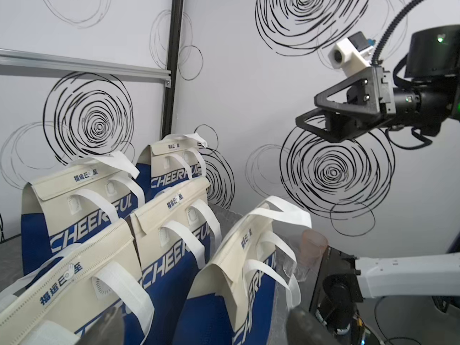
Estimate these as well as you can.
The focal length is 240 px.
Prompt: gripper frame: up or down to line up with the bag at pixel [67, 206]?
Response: In the tool frame, the vertical direction toward the bag at pixel [67, 206] is down.

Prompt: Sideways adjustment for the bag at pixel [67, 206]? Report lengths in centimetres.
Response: 23.2 centimetres to the left or so.

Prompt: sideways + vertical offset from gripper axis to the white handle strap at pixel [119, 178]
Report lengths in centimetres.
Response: Shift 17.4 centimetres to the left and 12.9 centimetres down.

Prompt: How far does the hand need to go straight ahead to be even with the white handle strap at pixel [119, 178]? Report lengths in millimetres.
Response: 380 millimetres more.

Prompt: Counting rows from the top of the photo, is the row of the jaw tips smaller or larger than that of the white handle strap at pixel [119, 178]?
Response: The row number is larger for the jaw tips.

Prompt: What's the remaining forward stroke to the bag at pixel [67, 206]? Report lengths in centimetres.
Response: 28.3 centimetres or so.

